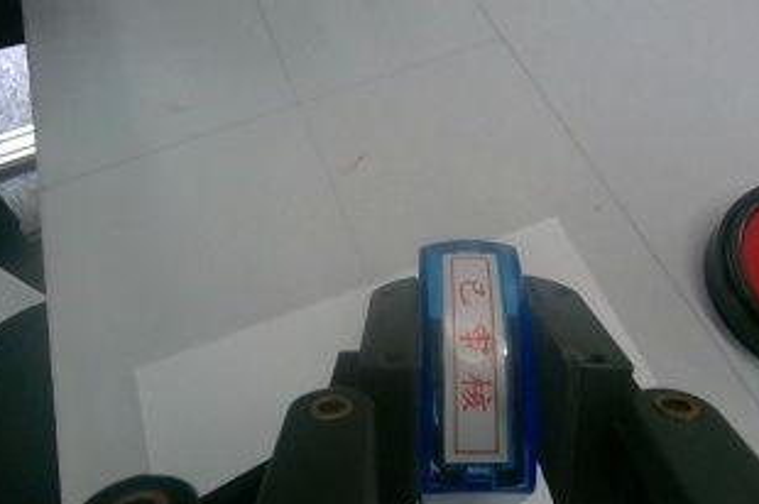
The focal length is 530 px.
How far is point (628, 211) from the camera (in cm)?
18.7
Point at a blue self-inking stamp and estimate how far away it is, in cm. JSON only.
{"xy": [478, 382], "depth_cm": 8.4}
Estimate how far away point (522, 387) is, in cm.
8.7
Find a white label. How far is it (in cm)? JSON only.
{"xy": [476, 341], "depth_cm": 8.5}
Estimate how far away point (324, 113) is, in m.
0.215
